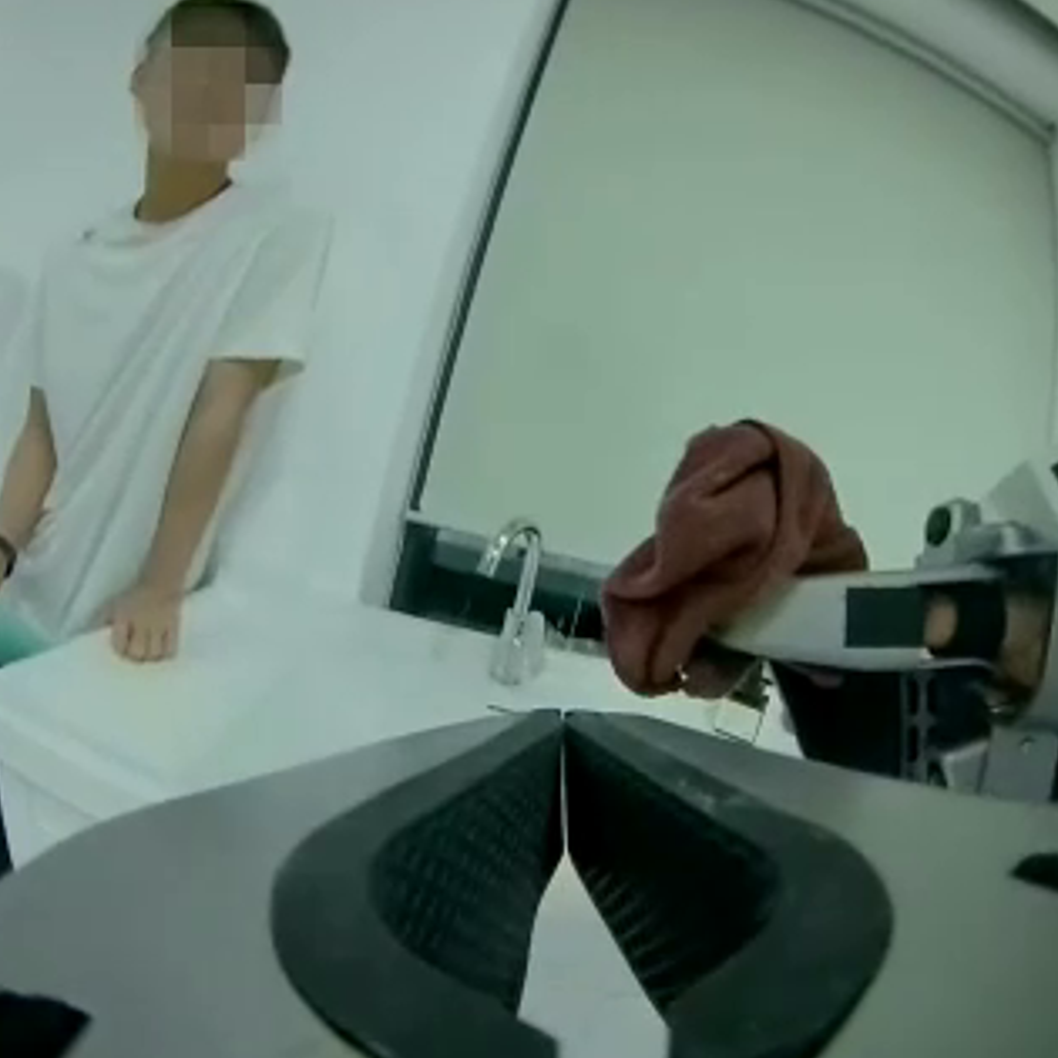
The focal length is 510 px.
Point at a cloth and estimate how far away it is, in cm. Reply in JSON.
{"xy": [733, 555], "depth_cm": 15.5}
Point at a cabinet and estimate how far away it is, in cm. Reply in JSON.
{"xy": [189, 696], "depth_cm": 46.0}
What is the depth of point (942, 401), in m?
1.010
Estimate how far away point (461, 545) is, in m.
0.974
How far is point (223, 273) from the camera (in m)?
0.544
